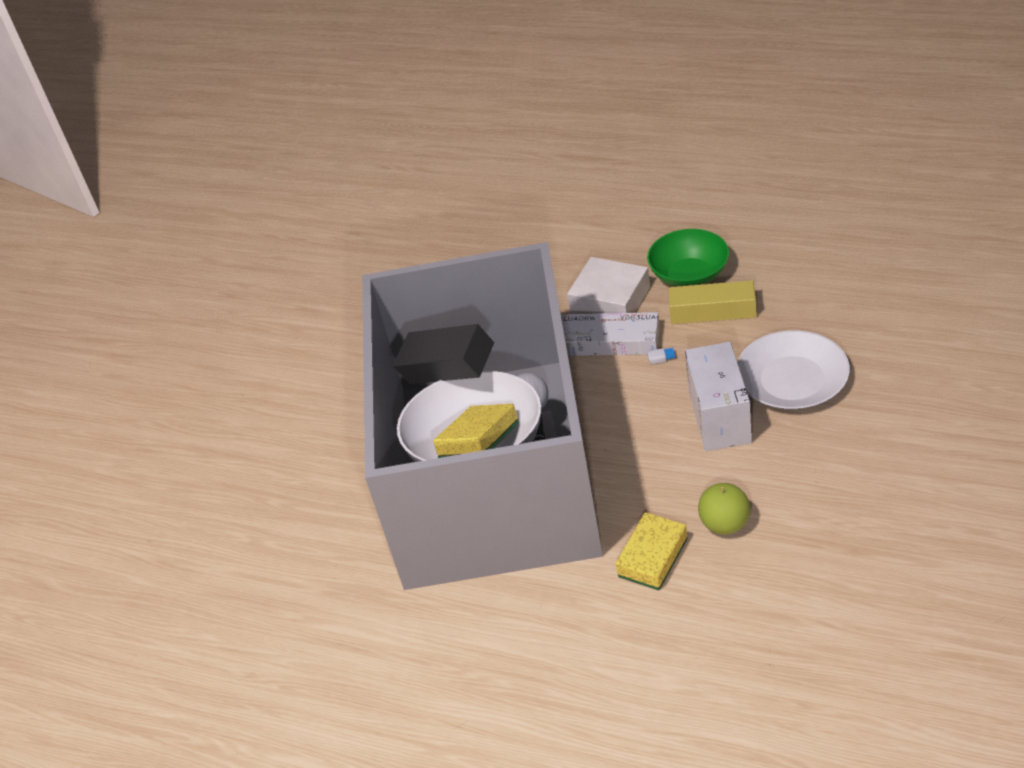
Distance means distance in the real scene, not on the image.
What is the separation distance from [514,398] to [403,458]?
0.661 feet

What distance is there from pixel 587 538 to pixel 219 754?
517 mm

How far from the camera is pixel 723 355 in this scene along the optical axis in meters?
1.872

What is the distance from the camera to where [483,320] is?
6.427ft

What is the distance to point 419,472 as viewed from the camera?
162.5 cm

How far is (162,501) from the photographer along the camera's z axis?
1.957m

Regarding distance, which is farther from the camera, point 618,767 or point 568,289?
point 568,289

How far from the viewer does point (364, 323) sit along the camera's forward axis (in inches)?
71.81

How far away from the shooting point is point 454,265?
1.886 m

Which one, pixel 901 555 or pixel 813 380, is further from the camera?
pixel 813 380

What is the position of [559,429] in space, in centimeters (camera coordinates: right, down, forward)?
(6.7, 6.4, 193.2)

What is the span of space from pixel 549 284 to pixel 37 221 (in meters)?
1.160

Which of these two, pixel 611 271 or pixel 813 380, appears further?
pixel 611 271

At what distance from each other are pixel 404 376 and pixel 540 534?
0.962 feet

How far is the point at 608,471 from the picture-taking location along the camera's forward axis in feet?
6.122

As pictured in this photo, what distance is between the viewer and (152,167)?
2.582 meters

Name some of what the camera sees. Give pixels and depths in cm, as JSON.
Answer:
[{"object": "plug", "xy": [660, 355], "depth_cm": 199.1}, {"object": "box", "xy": [608, 288], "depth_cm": 207.2}]

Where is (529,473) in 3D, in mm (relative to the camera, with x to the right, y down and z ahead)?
(21, 107, 1643)
